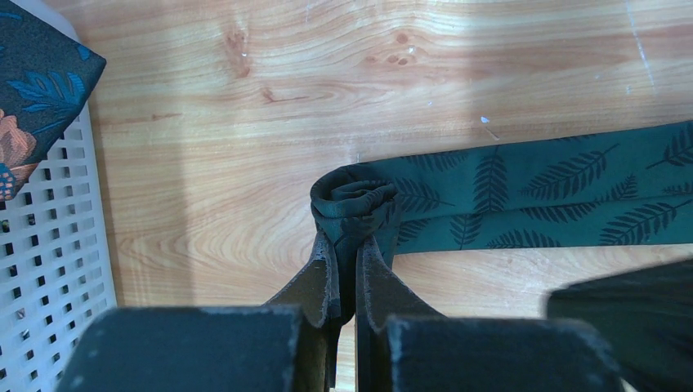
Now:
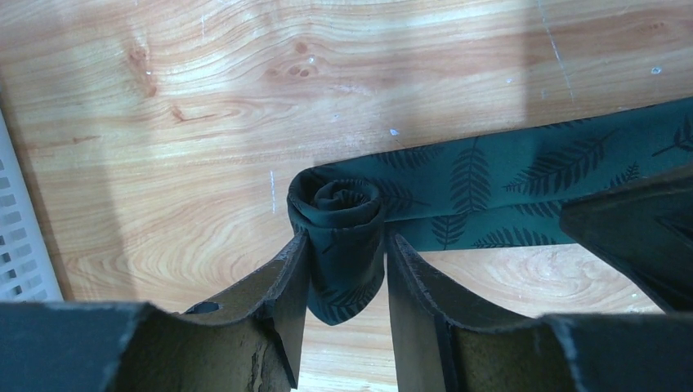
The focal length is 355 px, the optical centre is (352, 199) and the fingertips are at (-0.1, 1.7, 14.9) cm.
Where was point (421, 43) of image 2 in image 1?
[516, 40]
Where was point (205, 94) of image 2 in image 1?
[299, 77]
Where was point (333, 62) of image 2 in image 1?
[431, 53]
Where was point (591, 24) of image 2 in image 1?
[675, 30]
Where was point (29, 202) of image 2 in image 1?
[97, 177]
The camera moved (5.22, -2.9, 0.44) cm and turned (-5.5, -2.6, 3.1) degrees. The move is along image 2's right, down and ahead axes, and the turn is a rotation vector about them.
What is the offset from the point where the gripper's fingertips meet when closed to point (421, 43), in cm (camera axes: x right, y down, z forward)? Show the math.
Same point in image 1: (516, 40)
Lens distortion: small
Corrected for the turn = (516, 40) rotated by (5.5, 2.6, -3.1) degrees = (535, -17)
Disparity in x = 535 − 421 = 114 px
Pixels from centre = 535 − 352 = 183 px
Depth = (focal length × move right − pixels from centre × move ahead) / disparity = (355 × 5.22 − 183 × 0.44) / 114 = (1853.1 − 80.52) / 114 = 1772.58 / 114 = 15.5 cm
Right of the camera = (x − centre x) × depth / focal length = (421 − 352) × 15.5 / 355 = 3.0 cm
Down from the camera = (y − centre y) × depth / focal length = (43 − 199) × 15.5 / 355 = -6.8 cm
From the fingertips = (right, down, depth) − fingertips = (3.0, -6.8, 15.5) − (-0.1, 1.7, 14.9) = (3.1, -8.5, 0.6) cm
Would closing now pinch that exact spot? no
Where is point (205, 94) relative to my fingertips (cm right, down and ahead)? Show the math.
Same point in image 1: (299, 77)
Lens distortion: small
Corrected for the turn = (299, 77) rotated by (5.5, 2.6, -3.1) degrees = (306, 41)
Disparity in x = 306 − 205 = 101 px
Pixels from centre = 306 − 352 = -46 px
Depth = (focal length × move right − pixels from centre × move ahead) / disparity = (355 × 5.22 − (-46) × 0.44) / 101 = (1853.1 − (-20.24)) / 101 = 1873.34 / 101 = 18.5 cm
Right of the camera = (x − centre x) × depth / focal length = (205 − 352) × 18.5 / 355 = -7.7 cm
Down from the camera = (y − centre y) × depth / focal length = (94 − 199) × 18.5 / 355 = -5.5 cm
From the fingertips = (right, down, depth) − fingertips = (-7.7, -5.5, 18.5) − (-0.1, 1.7, 14.9) = (-7.6, -7.2, 3.6) cm
Would closing now pinch that exact spot? no
